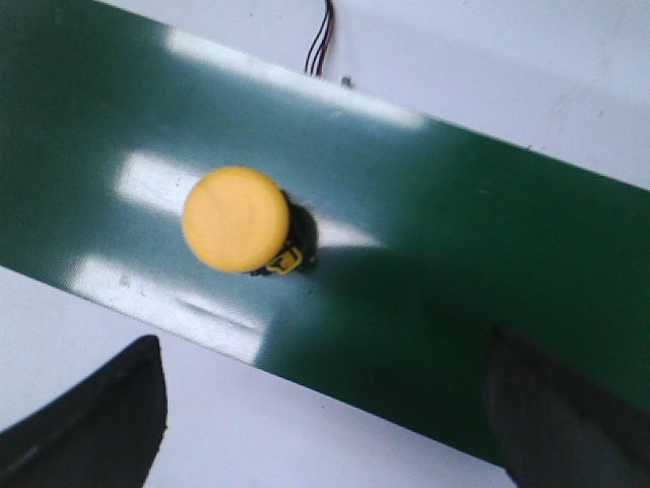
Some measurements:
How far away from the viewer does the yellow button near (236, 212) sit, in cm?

12.1 centimetres

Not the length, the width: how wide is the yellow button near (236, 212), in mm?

26 millimetres

